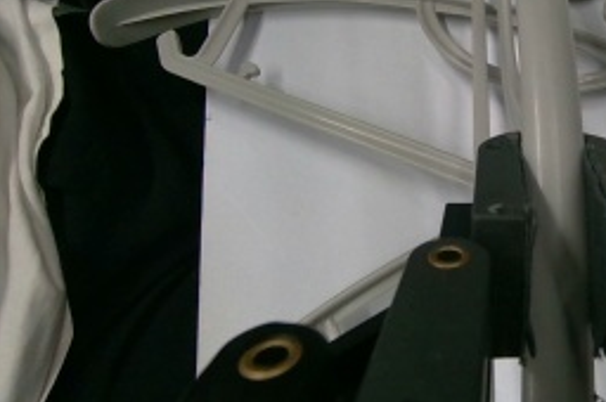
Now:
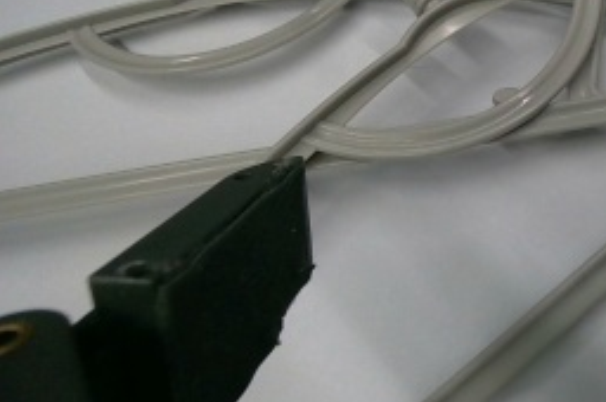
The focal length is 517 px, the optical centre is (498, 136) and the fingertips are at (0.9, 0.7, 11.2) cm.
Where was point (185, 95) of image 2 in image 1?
[469, 92]
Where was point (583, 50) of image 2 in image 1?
out of view
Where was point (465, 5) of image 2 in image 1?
out of view
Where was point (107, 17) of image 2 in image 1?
[446, 2]
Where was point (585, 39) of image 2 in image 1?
out of view
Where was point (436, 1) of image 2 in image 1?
out of view
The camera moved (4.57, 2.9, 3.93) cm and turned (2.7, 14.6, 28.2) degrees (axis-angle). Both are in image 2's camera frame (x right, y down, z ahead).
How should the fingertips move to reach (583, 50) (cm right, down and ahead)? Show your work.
Match in image 1: out of view, so can't triangulate
Estimated depth ≈ 17.6 cm
Right of the camera = (x - centre x) × depth / focal length = (583 - 498) × 17.6 / 517 = 2.9 cm
Down from the camera = (y - centre y) × depth / focal length = (50 - 136) × 17.6 / 517 = -2.9 cm
From the fingertips = (right, down, depth) - fingertips = (2.9, -2.9, 17.6) - (0.9, 0.7, 11.2) = (2.0, -3.6, 6.4) cm
Is that point where the fingertips would close? no
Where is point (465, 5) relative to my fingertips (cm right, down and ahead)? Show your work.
Match in image 1: out of view, so can't triangulate
Estimated depth ≈ 18.1 cm
Right of the camera = (x - centre x) × depth / focal length = (465 - 498) × 18.1 / 517 = -1.2 cm
Down from the camera = (y - centre y) × depth / focal length = (5 - 136) × 18.1 / 517 = -4.6 cm
From the fingertips = (right, down, depth) - fingertips = (-1.2, -4.6, 18.1) - (0.9, 0.7, 11.2) = (-2.1, -5.3, 6.9) cm
Is that point where the fingertips would close? no
